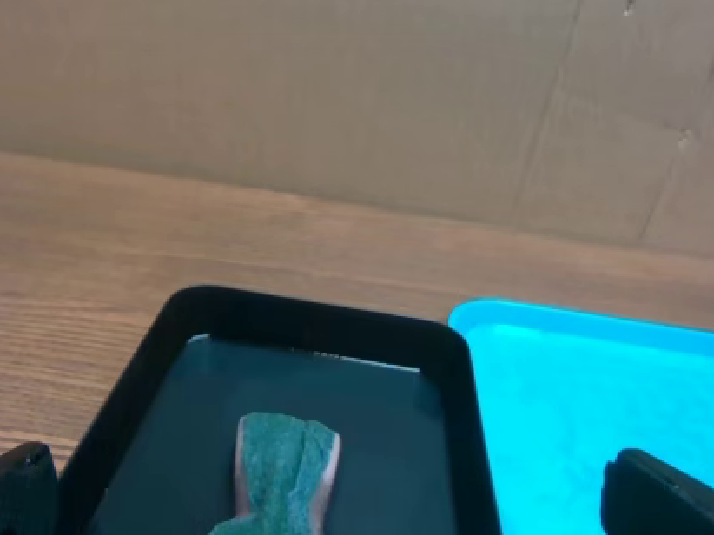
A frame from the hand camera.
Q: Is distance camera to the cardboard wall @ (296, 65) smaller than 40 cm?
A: No
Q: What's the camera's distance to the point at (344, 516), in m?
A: 0.275 m
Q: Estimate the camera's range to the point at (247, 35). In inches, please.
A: 22.1 in
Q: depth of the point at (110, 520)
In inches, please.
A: 9.9 in
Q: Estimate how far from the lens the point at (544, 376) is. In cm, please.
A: 40.0 cm
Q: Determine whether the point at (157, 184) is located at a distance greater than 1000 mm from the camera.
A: No
